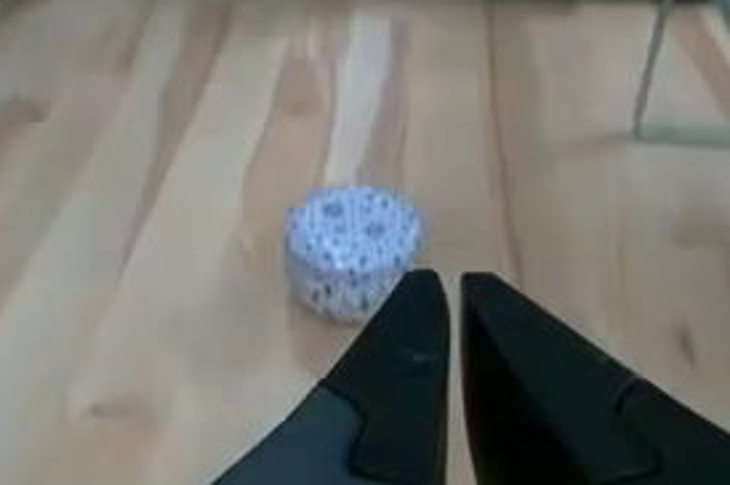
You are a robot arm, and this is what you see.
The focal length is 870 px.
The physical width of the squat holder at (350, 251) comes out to 5.5 cm.
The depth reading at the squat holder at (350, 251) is 36.4 cm.
